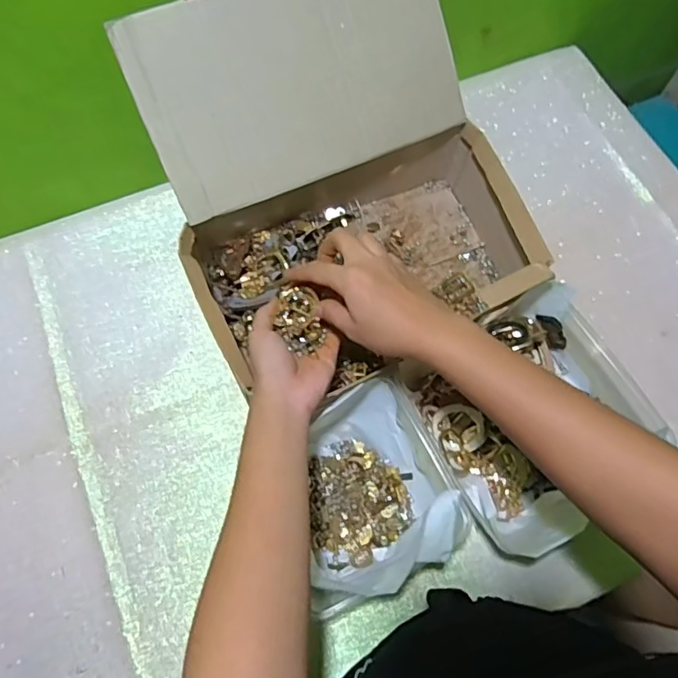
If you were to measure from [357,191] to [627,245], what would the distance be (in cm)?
32.6

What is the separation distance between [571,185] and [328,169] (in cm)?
32.4

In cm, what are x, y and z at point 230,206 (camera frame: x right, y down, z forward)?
(-10.9, -13.4, 54.6)

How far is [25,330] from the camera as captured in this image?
62.1cm

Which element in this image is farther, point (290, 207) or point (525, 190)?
point (525, 190)

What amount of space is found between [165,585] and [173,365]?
0.216 metres

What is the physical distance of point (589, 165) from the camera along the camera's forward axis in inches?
27.25

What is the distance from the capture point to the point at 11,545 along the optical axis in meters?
0.543

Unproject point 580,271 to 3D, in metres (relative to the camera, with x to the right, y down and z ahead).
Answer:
(0.285, -0.080, 0.651)

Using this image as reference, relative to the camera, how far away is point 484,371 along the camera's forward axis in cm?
37.9

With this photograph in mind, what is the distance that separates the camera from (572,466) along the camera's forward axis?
35.1cm

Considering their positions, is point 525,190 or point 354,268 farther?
point 525,190

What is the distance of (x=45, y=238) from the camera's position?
2.163ft

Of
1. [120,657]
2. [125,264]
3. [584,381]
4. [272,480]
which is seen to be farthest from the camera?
[125,264]

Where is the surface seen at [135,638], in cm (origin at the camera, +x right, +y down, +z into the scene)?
(-18.3, 26.8, 50.8)

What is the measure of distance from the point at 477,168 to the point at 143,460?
468 mm

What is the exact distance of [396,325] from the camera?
399 millimetres

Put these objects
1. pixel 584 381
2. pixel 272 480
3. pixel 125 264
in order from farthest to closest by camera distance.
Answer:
pixel 125 264
pixel 584 381
pixel 272 480

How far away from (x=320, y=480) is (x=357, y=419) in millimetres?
69

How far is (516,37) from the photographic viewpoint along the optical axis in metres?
0.731

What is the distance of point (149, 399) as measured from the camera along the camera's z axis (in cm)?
58.6

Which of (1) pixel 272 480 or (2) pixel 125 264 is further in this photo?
(2) pixel 125 264

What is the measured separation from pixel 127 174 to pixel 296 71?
22.1 cm
